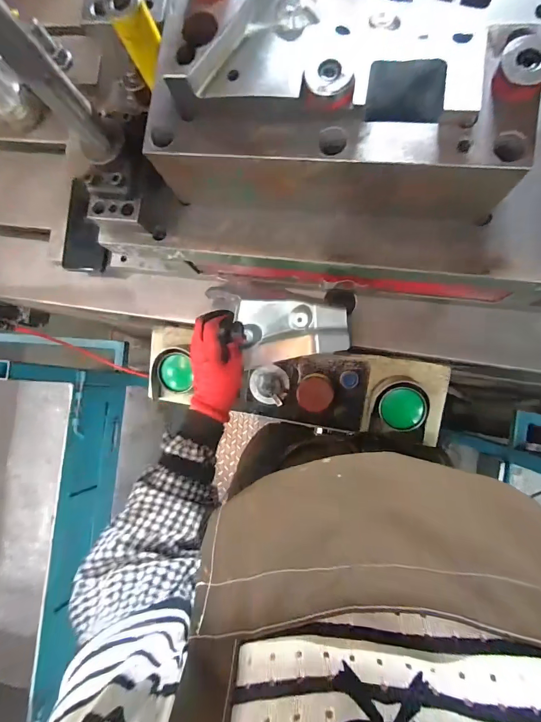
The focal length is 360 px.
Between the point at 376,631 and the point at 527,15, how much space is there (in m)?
0.657

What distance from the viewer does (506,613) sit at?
0.631 feet

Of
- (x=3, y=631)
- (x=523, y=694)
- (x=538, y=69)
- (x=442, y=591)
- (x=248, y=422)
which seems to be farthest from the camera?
(x=3, y=631)

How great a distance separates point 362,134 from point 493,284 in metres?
0.267

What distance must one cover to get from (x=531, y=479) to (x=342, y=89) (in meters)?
0.928

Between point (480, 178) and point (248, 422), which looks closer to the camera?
point (480, 178)

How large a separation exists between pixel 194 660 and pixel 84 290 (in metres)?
0.659

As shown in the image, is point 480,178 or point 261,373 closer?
point 480,178

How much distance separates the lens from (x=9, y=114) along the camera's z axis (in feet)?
2.139

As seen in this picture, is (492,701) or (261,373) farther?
(261,373)

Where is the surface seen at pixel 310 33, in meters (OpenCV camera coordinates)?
(0.038, -0.311, 0.339)

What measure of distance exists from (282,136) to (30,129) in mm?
614

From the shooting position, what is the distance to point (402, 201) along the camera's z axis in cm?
40.1

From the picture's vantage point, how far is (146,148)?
38.0 centimetres

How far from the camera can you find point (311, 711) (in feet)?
0.568

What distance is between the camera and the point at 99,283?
67.6 cm

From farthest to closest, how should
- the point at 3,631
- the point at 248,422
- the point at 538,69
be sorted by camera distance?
1. the point at 3,631
2. the point at 248,422
3. the point at 538,69

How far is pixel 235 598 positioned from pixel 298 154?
37.5 centimetres

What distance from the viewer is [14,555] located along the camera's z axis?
109.9cm

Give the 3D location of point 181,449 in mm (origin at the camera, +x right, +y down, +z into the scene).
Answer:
(-105, 104, 421)

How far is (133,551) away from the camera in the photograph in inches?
14.12

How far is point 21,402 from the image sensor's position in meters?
1.115

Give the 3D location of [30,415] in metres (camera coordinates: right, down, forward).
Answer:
(-0.763, 0.174, 1.133)
